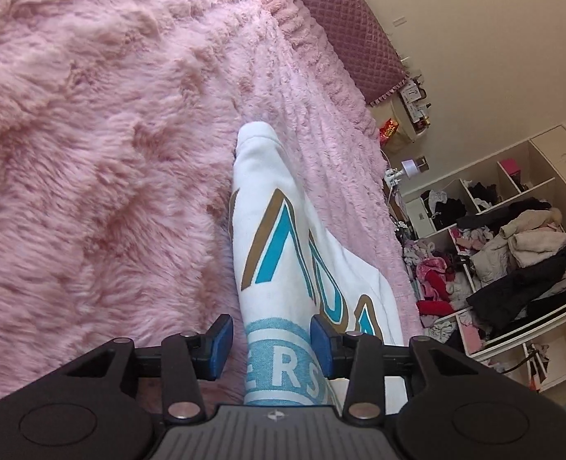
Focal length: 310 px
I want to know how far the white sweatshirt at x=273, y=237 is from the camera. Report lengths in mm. 186 millimeters
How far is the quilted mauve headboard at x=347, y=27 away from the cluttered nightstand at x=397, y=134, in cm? 83.7 centimeters
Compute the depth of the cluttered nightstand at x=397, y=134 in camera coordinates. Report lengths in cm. 201.2 centimeters
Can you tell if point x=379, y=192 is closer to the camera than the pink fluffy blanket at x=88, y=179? No
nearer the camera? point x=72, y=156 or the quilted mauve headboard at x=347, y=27 Point x=72, y=156
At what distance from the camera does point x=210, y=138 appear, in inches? 8.3 inches
